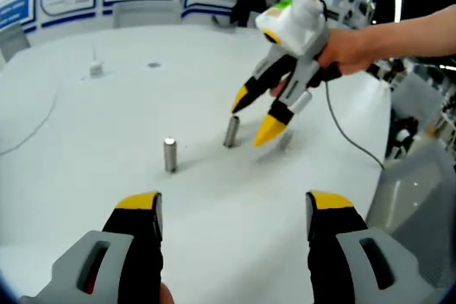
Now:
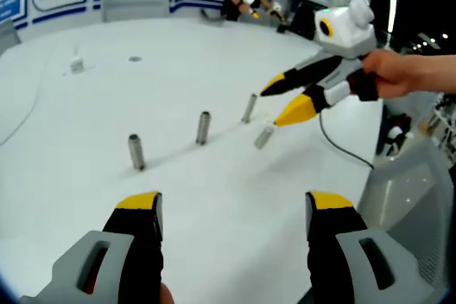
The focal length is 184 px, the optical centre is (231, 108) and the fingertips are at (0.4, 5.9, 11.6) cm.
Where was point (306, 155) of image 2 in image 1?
[321, 156]
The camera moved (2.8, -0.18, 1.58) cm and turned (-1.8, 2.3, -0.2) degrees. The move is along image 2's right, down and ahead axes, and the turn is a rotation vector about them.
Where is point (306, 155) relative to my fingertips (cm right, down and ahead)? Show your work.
Match in image 1: (321, 156)
Lens distortion: too large to triangulate
Depth ≈ 30.4 cm
Right of the camera ≈ 13.5 cm
Down from the camera ≈ 8.5 cm
Offset = (right, down, depth) − fingertips = (13.5, 8.5, 30.4) − (0.4, 5.9, 11.6) = (13.1, 2.6, 18.8) cm
Between the fingers? no
